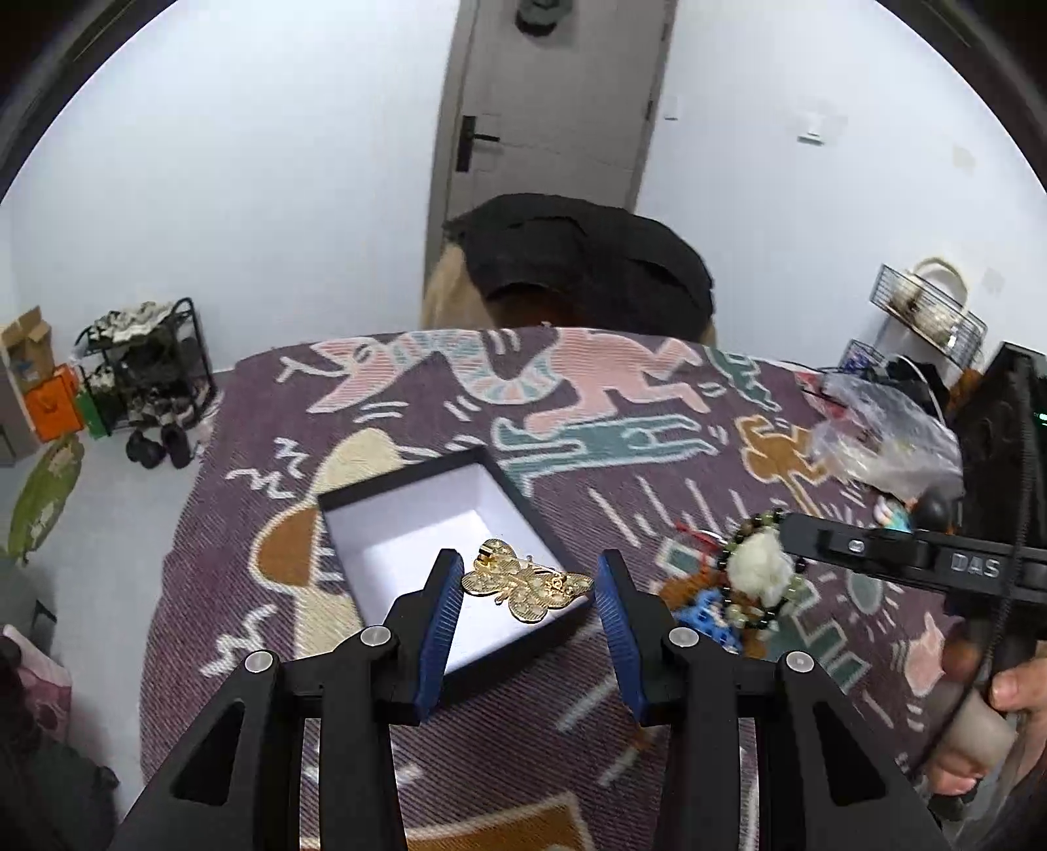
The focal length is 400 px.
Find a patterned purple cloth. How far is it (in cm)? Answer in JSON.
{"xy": [589, 419], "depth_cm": 37.9}
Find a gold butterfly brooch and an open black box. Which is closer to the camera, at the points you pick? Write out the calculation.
Gold butterfly brooch: pixel (524, 584), depth ≈ 12.4 cm
Open black box: pixel (419, 524), depth ≈ 25.2 cm
Depths: 12.4 < 25.2
Answer: gold butterfly brooch
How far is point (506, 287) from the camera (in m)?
0.56
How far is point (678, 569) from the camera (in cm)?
26.3
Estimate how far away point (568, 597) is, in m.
0.12
